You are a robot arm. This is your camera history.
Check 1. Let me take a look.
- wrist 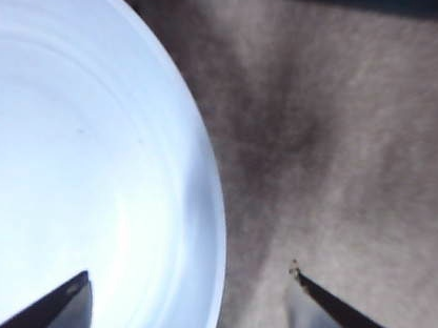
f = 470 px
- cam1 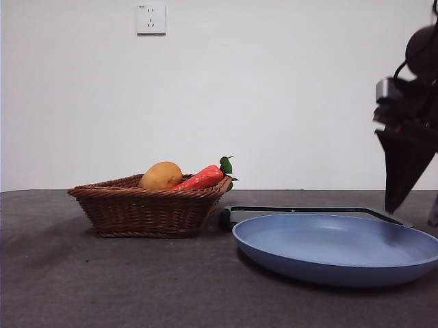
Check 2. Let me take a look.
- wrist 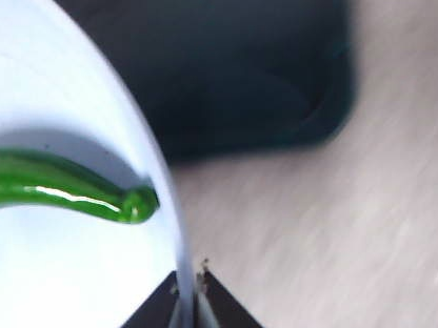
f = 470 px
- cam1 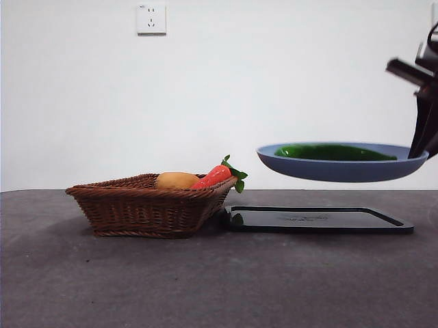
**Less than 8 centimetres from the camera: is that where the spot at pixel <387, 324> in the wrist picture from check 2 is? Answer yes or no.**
No

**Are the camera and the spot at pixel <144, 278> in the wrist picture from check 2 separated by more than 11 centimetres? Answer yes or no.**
Yes

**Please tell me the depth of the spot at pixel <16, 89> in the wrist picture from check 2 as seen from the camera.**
Roughly 15 centimetres.

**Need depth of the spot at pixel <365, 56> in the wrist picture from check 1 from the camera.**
Estimated at 15 centimetres.

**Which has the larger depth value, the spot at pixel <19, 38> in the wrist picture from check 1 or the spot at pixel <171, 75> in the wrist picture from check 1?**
The spot at pixel <19, 38> in the wrist picture from check 1 sits farther back.

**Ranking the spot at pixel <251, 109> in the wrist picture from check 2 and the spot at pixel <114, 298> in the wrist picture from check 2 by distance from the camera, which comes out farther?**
The spot at pixel <251, 109> in the wrist picture from check 2.

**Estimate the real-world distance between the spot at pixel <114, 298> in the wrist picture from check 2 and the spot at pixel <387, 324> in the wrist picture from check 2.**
About 12 centimetres, straight-line.

